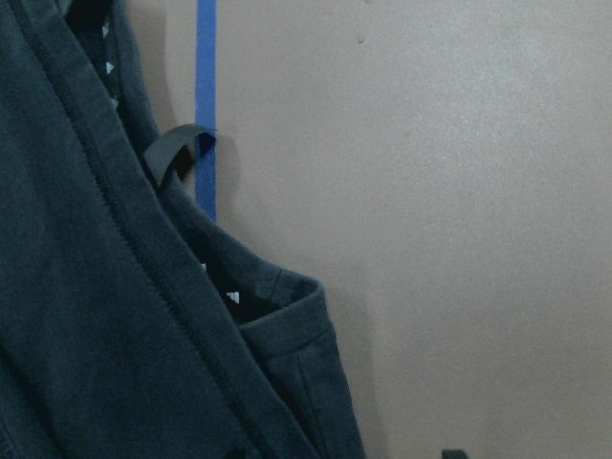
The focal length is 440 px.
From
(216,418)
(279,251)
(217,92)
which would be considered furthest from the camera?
(217,92)

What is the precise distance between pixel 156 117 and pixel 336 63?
0.289ft

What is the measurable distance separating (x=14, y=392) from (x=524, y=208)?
0.696 feet

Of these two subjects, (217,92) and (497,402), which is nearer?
(497,402)

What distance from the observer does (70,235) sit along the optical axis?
18.5cm

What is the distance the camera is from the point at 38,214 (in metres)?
0.190

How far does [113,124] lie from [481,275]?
0.166 metres

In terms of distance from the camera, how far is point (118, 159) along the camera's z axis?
0.187 m

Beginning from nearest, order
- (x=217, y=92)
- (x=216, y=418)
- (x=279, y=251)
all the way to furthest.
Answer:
1. (x=216, y=418)
2. (x=279, y=251)
3. (x=217, y=92)

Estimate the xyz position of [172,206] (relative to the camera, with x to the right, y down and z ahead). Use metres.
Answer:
(-0.056, -0.009, 0.184)

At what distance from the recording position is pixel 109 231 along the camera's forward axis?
181 millimetres

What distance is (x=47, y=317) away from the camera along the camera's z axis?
0.591 feet

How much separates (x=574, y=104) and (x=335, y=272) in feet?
0.396

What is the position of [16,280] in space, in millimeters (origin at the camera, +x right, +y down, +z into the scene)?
(-122, 22, 185)

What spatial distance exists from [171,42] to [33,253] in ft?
0.386

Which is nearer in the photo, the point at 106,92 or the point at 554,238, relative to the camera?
the point at 554,238

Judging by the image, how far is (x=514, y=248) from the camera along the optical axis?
0.173m

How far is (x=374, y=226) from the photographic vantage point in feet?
0.601

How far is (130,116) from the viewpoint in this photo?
20.4 cm

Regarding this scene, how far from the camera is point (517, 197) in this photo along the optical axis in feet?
0.582

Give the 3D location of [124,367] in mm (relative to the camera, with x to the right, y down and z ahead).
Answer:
(-71, 54, 172)

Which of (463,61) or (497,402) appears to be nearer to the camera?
(497,402)

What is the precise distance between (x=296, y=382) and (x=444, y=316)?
0.062m
